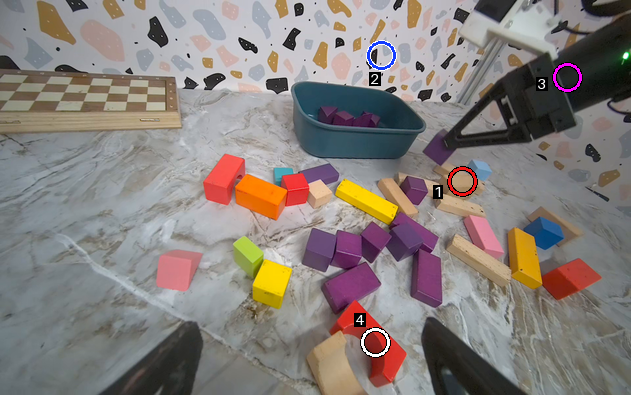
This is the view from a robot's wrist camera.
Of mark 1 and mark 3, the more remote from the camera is mark 1.
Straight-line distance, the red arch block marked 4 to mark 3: 27.4 centimetres.
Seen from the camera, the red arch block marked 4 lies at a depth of 18.9 centimetres.
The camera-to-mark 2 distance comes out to 60.8 centimetres.
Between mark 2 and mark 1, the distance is 42.0 centimetres.
